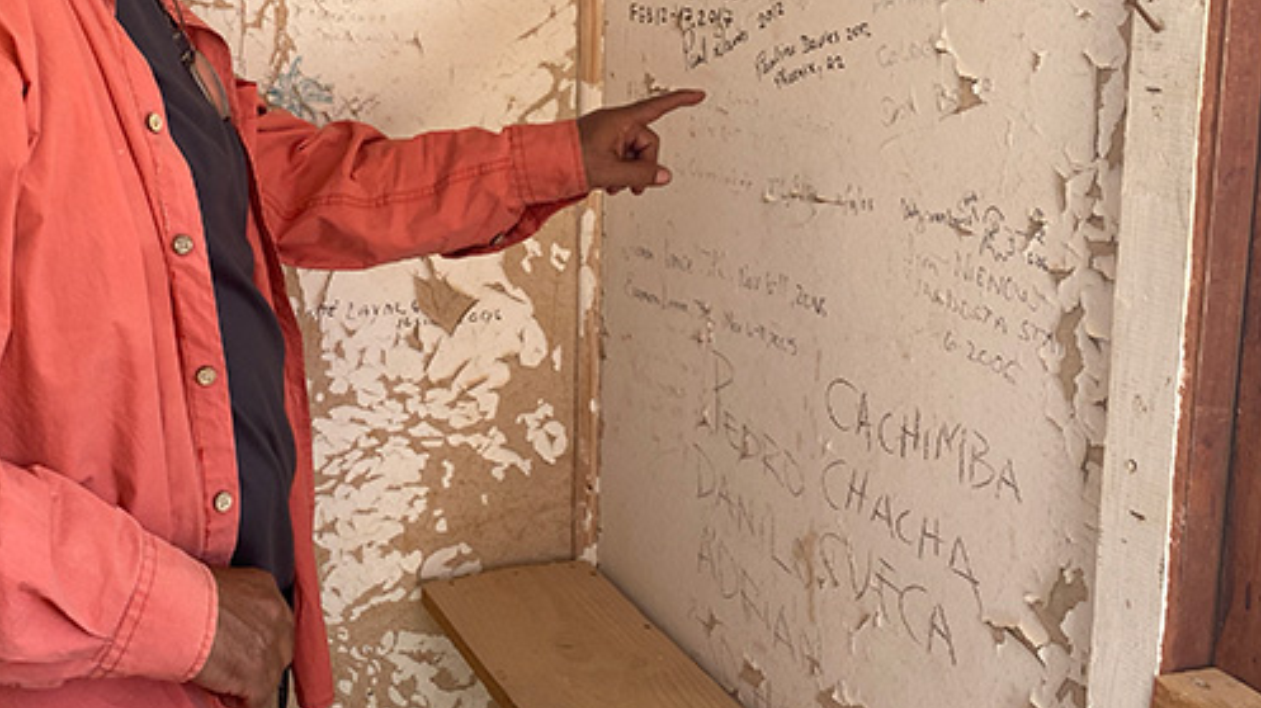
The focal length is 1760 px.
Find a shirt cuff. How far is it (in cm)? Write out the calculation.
Position in the image: (168, 620)
Endpoints: (153, 678), (189, 554)
Size in the image = √((189 − 153)² + (678 − 554)²) = 129 px
Actual size ≈ 7.6 cm
Distance = focal length × actual size / size in the image = 1760 × 7.6 / 129 = 103.7 cm
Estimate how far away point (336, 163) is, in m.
1.475
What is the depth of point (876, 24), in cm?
126.7
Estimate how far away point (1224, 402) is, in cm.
102.0
